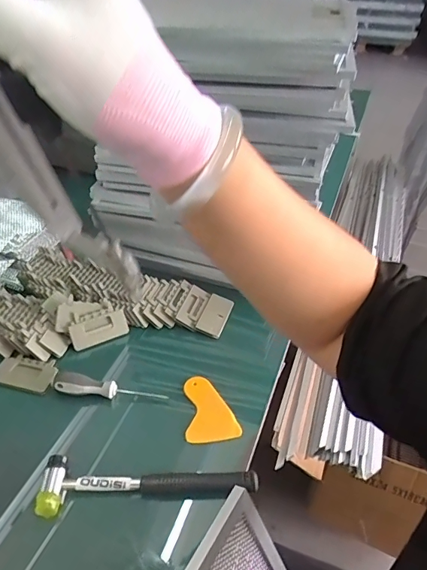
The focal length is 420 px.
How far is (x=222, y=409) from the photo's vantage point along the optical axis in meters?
0.57

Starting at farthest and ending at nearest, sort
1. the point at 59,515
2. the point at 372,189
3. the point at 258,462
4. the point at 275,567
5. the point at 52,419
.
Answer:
the point at 372,189 > the point at 258,462 > the point at 52,419 > the point at 59,515 > the point at 275,567

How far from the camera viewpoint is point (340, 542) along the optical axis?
1130mm

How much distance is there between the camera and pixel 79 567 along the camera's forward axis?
0.92 m

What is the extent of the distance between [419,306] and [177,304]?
45.2 cm

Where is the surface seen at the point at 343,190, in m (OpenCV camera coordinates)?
(0.463, -0.335, 1.506)

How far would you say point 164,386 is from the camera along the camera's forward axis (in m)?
0.97

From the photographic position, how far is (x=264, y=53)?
512 millimetres

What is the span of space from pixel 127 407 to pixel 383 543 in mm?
673

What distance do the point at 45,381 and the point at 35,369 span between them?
0.03m

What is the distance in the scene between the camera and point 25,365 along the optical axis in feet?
2.01

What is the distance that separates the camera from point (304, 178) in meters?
0.58

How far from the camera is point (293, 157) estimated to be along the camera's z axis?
58.0 centimetres

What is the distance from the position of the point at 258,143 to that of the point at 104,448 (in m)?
0.47

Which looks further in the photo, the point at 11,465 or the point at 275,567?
the point at 11,465

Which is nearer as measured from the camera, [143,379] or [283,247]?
[283,247]

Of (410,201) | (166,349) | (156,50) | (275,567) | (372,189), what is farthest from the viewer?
(410,201)

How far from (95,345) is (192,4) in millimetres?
550

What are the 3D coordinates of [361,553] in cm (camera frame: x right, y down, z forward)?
(36.3, 66.0, 104.0)

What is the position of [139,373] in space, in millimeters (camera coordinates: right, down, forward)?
(-172, 206, 987)

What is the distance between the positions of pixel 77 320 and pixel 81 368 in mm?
309

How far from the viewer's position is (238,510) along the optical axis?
32.0cm

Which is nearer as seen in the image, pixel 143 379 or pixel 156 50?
pixel 156 50
